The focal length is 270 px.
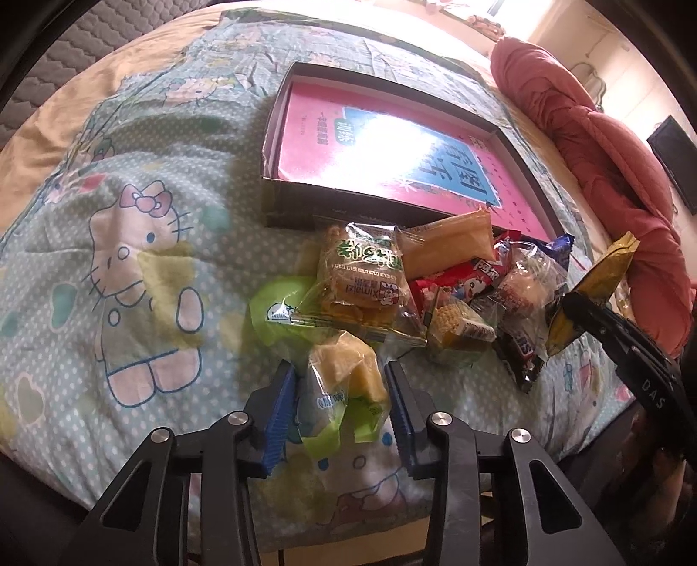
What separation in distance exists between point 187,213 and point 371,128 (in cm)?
19.3

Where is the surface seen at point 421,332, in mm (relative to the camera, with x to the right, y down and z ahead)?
(42, 18, 138)

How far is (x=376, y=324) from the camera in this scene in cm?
12.8

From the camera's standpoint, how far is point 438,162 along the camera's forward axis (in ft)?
0.766

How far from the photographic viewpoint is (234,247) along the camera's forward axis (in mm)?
134

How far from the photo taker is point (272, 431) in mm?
74

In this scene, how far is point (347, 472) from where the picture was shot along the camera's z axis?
11.0cm

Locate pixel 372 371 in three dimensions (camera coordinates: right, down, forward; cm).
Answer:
(1.2, 3.0, 10.9)

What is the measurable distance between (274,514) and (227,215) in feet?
0.534

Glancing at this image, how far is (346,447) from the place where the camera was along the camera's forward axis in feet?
0.370

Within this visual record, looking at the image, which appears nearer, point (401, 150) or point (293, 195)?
point (293, 195)

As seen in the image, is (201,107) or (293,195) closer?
(293,195)

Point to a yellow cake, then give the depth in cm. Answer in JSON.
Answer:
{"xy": [343, 383], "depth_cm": 10.3}

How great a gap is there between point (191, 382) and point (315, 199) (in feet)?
0.375

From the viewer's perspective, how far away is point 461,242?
0.149 meters

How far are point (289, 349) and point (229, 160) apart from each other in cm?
15.1

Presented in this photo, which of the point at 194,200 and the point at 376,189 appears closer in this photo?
the point at 194,200

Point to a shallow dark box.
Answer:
(279, 130)

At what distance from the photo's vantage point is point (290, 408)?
9.6cm
